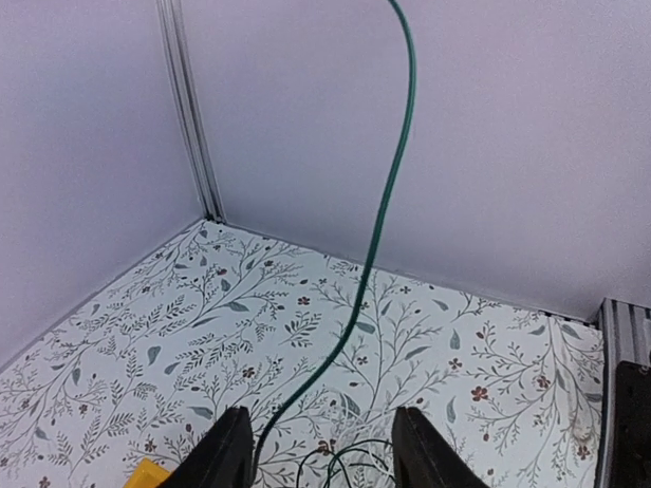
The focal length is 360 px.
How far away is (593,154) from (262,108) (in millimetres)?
474

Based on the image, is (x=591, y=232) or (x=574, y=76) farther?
(x=591, y=232)

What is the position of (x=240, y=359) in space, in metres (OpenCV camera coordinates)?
(-0.098, 0.134, 0.395)

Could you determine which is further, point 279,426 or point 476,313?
point 476,313

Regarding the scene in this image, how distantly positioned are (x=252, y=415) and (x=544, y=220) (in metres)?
0.414

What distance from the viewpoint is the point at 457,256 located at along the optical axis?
19.69 inches

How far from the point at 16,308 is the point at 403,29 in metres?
0.676

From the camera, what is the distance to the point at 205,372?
0.381m

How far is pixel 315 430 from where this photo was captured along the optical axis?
31.5cm

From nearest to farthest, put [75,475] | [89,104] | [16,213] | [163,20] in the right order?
[75,475] → [16,213] → [89,104] → [163,20]

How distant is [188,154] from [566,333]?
27.45 inches

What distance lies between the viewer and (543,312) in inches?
17.03

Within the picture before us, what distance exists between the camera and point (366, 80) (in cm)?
43.1

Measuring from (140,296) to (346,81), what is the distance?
0.435 m

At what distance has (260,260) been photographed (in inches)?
21.82

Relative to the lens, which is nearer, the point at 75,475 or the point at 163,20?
the point at 75,475

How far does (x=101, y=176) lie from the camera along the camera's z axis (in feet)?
1.671

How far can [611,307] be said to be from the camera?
385 millimetres

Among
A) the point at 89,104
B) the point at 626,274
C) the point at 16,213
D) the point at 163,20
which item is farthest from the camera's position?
the point at 163,20

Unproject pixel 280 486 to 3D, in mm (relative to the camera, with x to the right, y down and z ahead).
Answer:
(-39, 215, 268)

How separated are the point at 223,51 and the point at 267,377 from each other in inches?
19.41

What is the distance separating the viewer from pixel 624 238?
0.349 metres

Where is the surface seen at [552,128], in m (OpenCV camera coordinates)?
(0.258, -0.131, 0.340)
